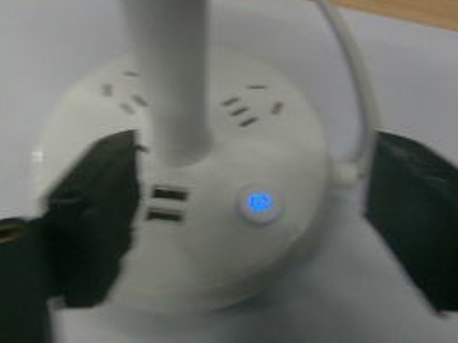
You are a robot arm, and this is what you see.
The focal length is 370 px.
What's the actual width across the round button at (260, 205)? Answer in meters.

Approximately 0.016 m

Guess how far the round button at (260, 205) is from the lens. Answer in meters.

Approximately 0.134 m

